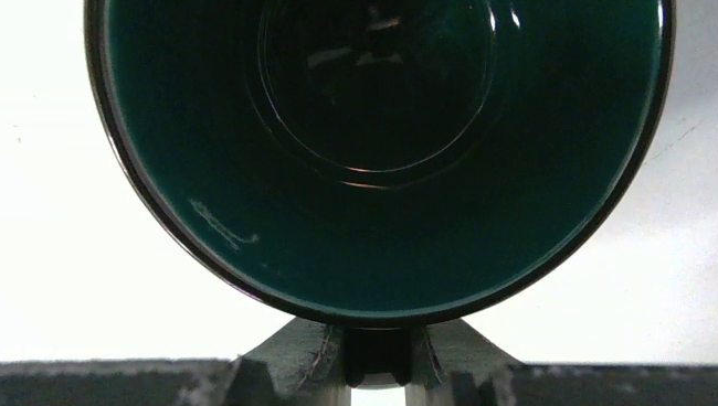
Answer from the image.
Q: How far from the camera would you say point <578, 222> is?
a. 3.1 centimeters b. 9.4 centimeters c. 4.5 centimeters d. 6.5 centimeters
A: b.
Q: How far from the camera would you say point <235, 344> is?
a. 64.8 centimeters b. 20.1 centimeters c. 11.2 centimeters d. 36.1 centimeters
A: b.
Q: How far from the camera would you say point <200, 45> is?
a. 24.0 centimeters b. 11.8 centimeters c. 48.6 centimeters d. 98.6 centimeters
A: b.
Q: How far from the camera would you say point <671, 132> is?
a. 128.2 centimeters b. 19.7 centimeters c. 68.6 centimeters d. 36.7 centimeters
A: b.
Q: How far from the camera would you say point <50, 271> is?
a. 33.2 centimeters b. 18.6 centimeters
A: b.
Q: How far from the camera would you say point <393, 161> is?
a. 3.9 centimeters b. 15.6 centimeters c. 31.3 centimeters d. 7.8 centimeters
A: b.
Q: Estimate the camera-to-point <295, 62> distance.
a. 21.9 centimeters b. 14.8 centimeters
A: b.
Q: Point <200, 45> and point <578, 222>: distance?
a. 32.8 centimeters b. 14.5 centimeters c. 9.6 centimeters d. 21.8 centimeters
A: c.
